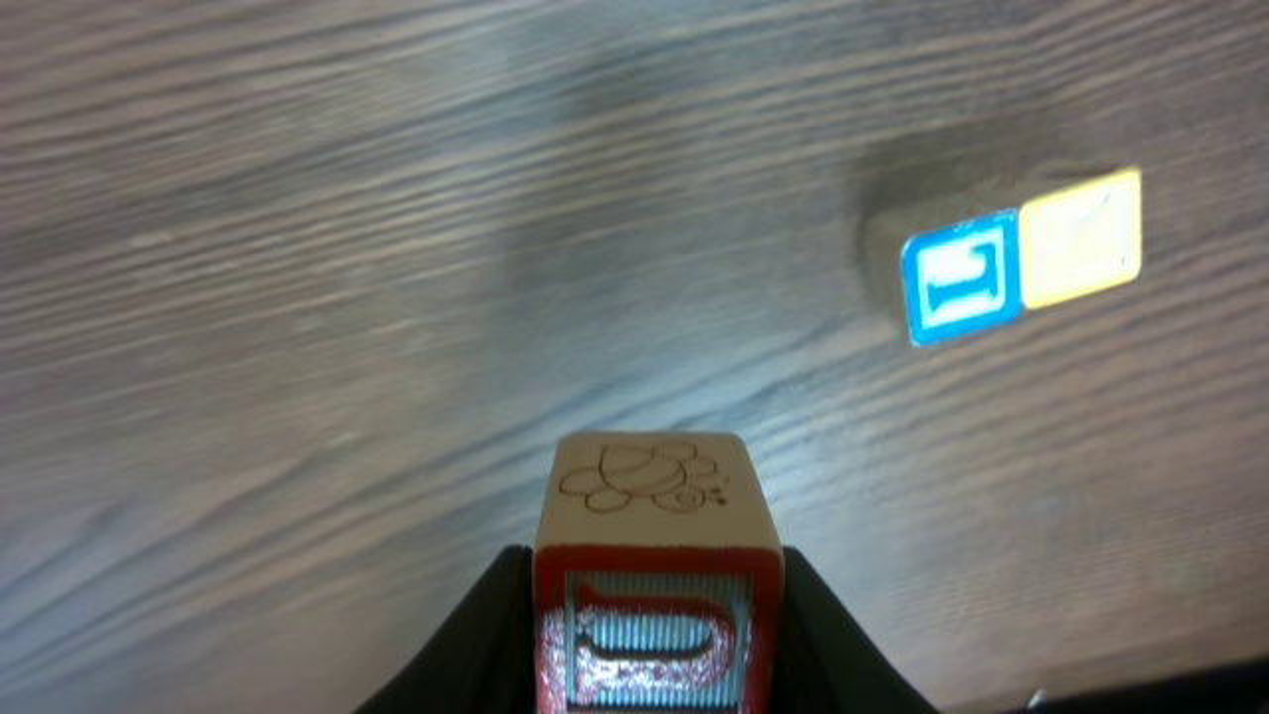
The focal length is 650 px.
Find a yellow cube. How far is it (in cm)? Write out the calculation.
Position in the image: (1081, 221)
Endpoints: (1022, 258), (1141, 220)
Span in pixels = √((1141 - 1022)² + (258 - 220)²) = 125 px
Physical span ≈ 3.1 cm
Distance = focal length × physical span / span in pixels = 650 × 3.1 / 125 = 16.1 cm
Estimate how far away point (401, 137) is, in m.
0.177
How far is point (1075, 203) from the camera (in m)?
0.160
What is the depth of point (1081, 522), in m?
0.240
